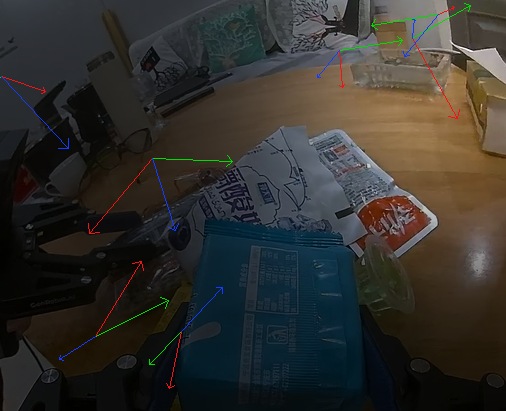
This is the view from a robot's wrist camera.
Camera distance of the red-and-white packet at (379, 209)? 17.7 centimetres
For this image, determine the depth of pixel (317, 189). 18.1 centimetres
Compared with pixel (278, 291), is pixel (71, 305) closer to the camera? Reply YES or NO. NO
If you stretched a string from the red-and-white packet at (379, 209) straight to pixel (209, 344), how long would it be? 14.5 centimetres
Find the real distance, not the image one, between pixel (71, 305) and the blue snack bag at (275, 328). 14.3 centimetres
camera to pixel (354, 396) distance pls 7.1 centimetres
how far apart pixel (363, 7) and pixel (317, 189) 149.2 centimetres
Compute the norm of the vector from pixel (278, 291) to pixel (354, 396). 4.9 centimetres
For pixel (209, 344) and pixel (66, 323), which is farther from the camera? pixel (66, 323)
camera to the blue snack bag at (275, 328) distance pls 8.9 centimetres
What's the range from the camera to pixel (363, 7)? 110.8 centimetres
